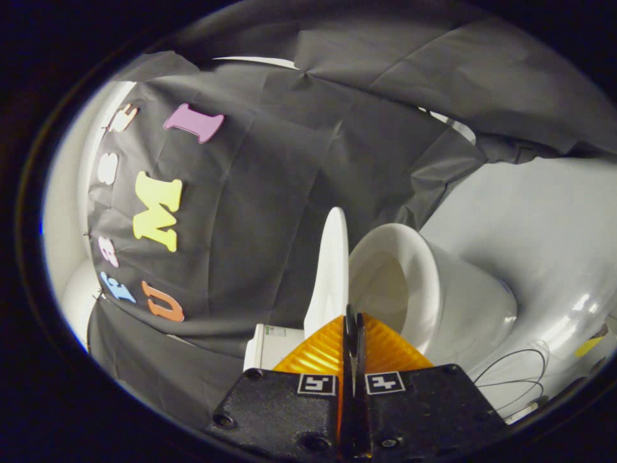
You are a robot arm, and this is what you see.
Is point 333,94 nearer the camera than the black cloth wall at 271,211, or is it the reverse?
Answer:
Point 333,94 is closer.
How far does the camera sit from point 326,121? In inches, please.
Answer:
It's 30.9 inches away.
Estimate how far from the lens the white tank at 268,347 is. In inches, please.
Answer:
The white tank at 268,347 sits about 20.2 inches away.
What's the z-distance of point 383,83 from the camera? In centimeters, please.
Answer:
Maybe 47.0 centimeters.
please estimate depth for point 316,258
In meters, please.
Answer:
Estimated at 1.084 meters.
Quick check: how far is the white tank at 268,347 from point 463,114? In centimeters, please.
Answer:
Roughly 96.1 centimeters in a straight line.
